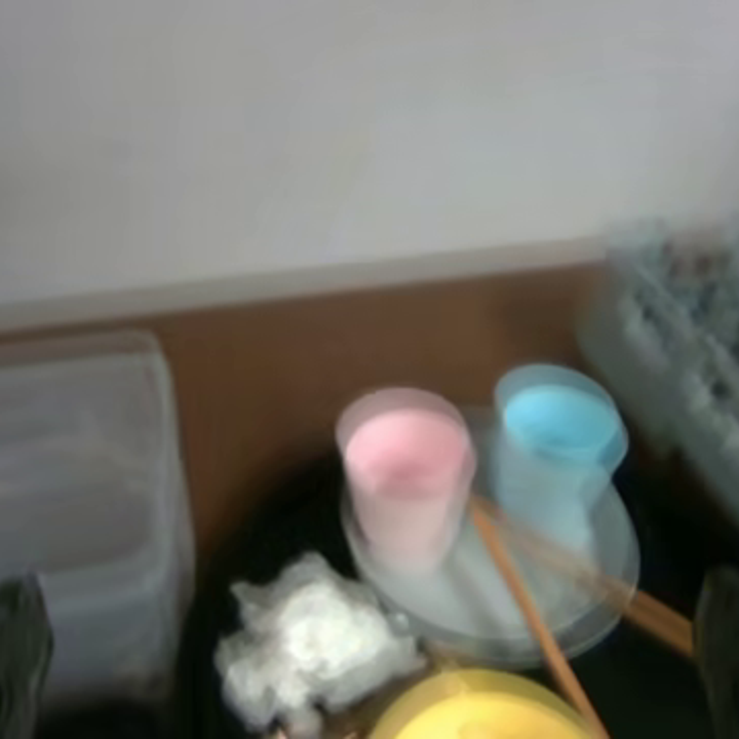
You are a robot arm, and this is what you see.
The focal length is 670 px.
Tell me the sideways offset of the yellow bowl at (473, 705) relative to the end effector.
Answer: Right: 47 millimetres
Operator here: in the gripper camera, should I jog up or down to aim at the chopstick at (561, 668)?
Answer: Down
Up or down, going by the wrist camera, to point the end effector at the yellow bowl?
Answer: Down
Please report the left/right offset of the chopstick at (561, 668) from the gripper.
Answer: Right: 99 millimetres
fingertips to the yellow bowl, forward component along the gripper's pointing direction only?
Answer: 147 millimetres
What's the along-axis gap between the gripper tips and the chopstick at (561, 668)?
Answer: 179 millimetres
